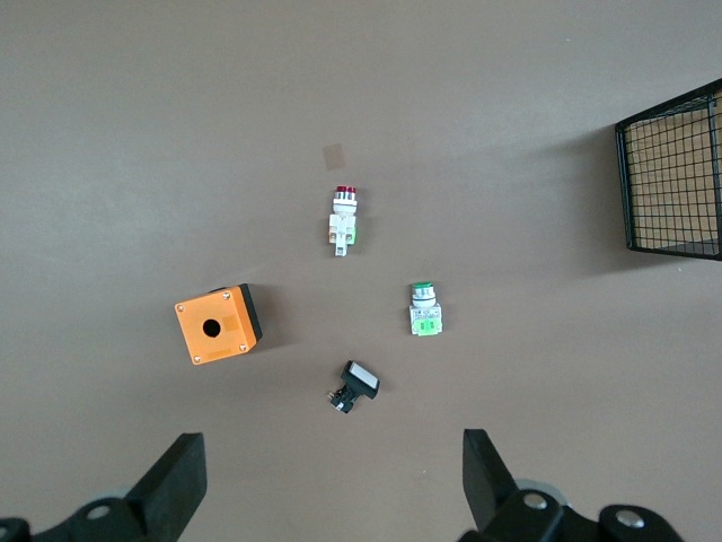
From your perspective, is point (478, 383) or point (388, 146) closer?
point (388, 146)

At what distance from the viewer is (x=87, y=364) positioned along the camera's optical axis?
0.586 metres

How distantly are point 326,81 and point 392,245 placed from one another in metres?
0.214

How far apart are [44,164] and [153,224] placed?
0.517 ft

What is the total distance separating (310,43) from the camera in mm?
523

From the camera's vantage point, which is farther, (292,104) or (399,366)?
(399,366)

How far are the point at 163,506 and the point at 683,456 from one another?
0.684 metres

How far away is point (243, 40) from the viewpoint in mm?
525

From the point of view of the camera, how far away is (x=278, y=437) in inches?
23.28

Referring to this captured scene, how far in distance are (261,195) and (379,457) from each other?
38.0 cm

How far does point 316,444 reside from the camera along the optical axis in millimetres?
591

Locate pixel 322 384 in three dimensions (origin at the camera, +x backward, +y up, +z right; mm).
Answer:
(-579, -144, -56)

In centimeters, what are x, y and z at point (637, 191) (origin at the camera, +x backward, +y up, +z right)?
(-52.5, 10.2, 33.1)

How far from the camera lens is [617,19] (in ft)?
1.666

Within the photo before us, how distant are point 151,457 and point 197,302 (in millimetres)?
263

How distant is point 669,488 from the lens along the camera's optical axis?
582 millimetres

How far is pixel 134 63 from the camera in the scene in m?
0.532

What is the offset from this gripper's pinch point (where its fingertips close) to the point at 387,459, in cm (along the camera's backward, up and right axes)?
(-42.6, -18.5, 4.1)

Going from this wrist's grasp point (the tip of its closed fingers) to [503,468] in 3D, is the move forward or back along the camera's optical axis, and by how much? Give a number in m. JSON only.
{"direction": "back", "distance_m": 0.041}

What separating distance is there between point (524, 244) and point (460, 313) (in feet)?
0.383

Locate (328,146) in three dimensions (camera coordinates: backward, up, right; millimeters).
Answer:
(-538, 160, -44)

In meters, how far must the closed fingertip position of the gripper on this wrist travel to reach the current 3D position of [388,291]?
0.400

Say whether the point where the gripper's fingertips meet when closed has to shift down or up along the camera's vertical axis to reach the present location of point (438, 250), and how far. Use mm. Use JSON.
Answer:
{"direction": "up", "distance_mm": 95}

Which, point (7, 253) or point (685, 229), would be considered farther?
point (7, 253)

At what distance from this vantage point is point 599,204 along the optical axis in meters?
0.536
